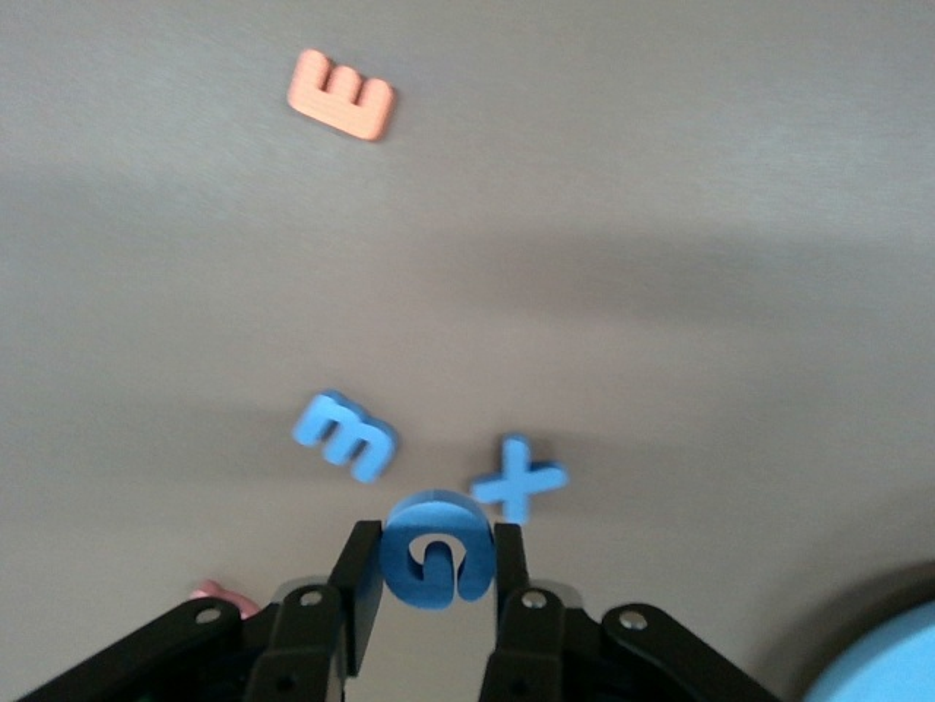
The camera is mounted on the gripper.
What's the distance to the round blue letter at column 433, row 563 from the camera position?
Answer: Looks like 15.0 centimeters.
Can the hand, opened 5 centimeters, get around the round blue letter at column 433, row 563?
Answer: Yes.
